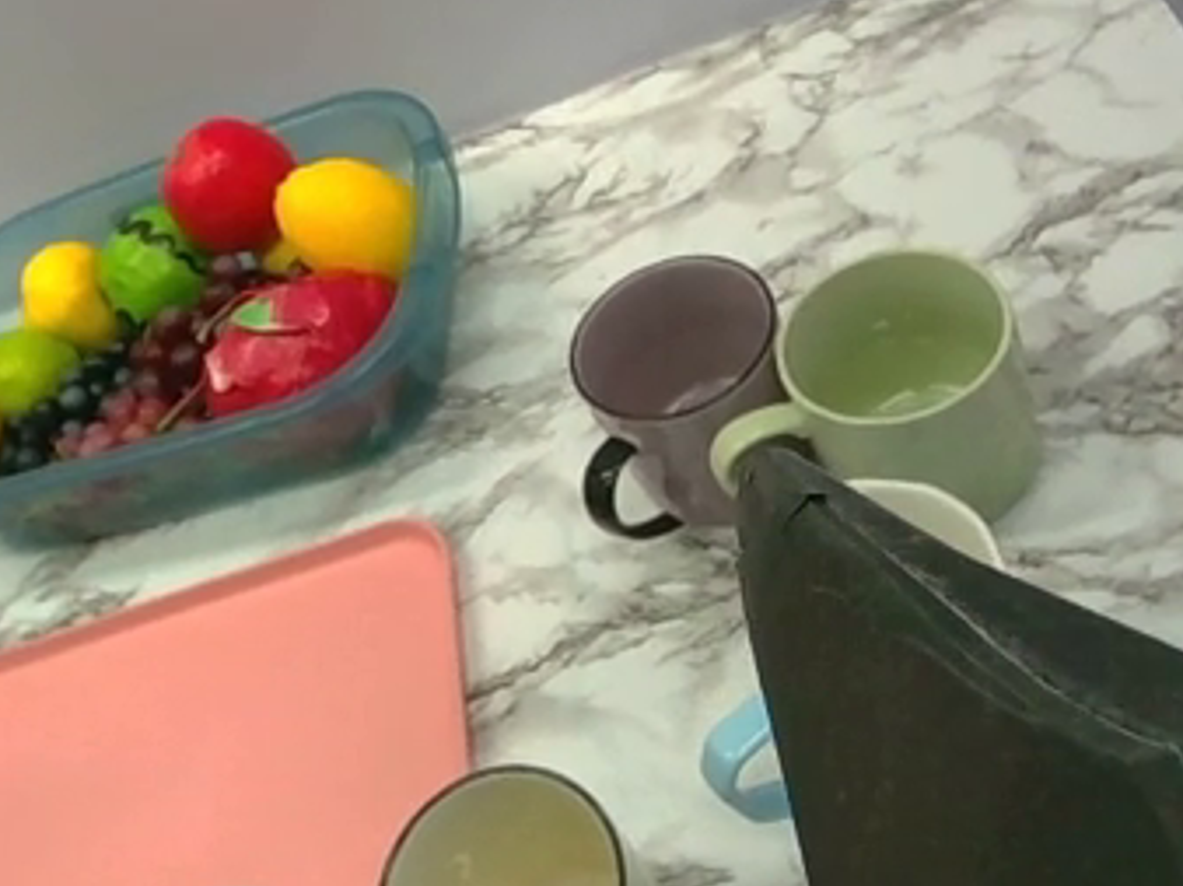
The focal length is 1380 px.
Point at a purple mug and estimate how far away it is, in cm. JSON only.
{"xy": [673, 358], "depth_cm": 61.5}
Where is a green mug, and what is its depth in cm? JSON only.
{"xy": [897, 358], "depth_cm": 57.0}
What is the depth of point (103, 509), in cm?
76.4
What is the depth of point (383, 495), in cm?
71.2
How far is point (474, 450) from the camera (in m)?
0.704
